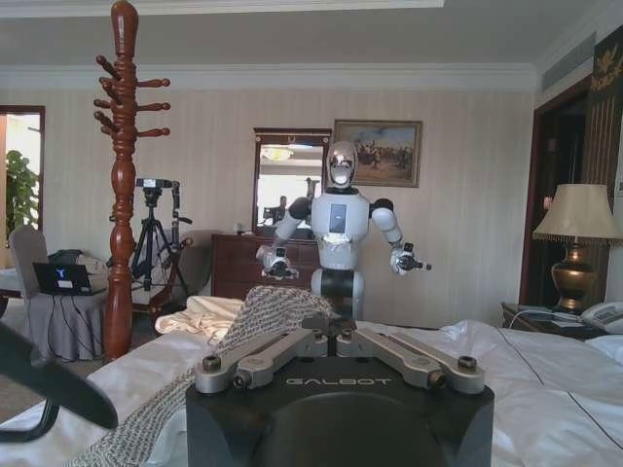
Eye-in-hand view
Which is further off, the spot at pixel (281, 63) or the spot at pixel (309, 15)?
the spot at pixel (281, 63)
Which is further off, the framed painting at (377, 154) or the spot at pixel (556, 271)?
the framed painting at (377, 154)
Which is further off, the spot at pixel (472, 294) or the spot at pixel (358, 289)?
the spot at pixel (472, 294)
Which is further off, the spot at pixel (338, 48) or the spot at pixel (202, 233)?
the spot at pixel (202, 233)
